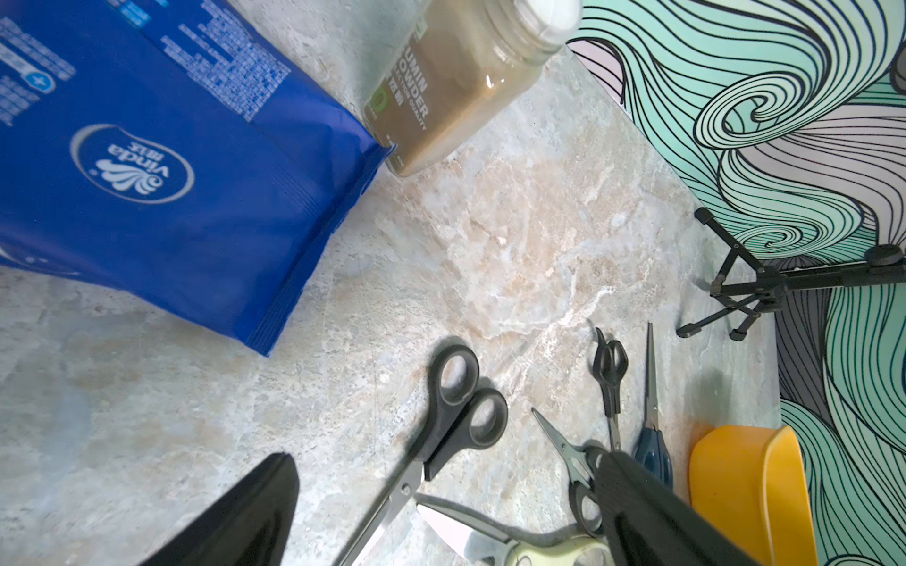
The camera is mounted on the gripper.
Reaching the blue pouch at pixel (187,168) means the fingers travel 0.09 m left, 0.07 m up and 0.05 m forward.
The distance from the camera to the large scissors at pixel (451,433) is 0.18 m.
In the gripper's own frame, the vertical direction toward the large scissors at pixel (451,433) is down.
